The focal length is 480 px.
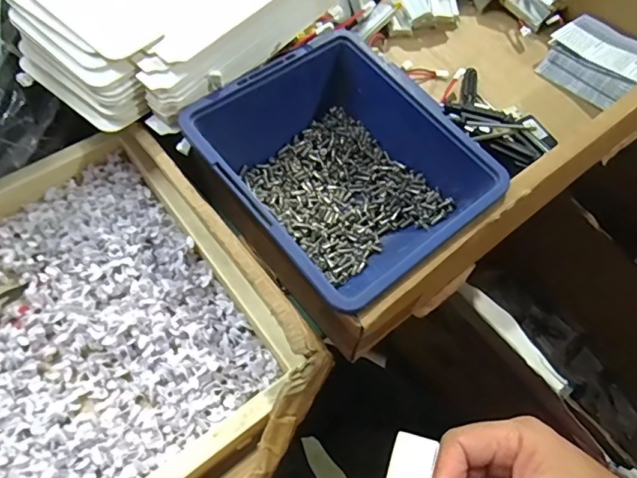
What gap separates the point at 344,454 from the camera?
52.4cm

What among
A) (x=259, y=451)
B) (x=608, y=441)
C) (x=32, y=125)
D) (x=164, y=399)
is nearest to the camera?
(x=259, y=451)

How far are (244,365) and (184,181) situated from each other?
0.099 m

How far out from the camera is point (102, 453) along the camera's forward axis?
0.217 metres

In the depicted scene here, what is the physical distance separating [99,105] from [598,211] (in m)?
0.764

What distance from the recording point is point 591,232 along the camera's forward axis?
2.568ft

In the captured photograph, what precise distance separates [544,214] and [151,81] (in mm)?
749

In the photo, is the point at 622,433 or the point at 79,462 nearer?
the point at 79,462

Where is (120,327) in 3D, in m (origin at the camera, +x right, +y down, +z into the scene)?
(-0.098, 0.044, 0.236)

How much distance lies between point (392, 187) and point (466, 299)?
44.9 cm

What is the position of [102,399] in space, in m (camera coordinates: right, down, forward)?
(-0.105, 0.078, 0.232)

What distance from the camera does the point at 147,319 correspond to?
0.242m

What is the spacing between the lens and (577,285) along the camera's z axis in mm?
848

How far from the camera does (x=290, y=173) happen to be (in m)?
0.302

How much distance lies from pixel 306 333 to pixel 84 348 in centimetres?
11.5

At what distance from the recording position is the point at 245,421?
216 mm

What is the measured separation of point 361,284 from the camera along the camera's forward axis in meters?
0.258

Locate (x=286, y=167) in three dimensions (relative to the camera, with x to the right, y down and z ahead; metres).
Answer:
(-0.021, -0.045, 0.302)

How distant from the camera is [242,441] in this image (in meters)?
0.225

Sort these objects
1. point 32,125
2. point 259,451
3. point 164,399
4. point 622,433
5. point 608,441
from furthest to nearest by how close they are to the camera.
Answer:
point 622,433 → point 608,441 → point 32,125 → point 164,399 → point 259,451

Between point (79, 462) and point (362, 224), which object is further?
point (362, 224)

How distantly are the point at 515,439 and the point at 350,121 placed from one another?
0.668 feet

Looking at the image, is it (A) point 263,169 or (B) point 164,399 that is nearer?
(B) point 164,399
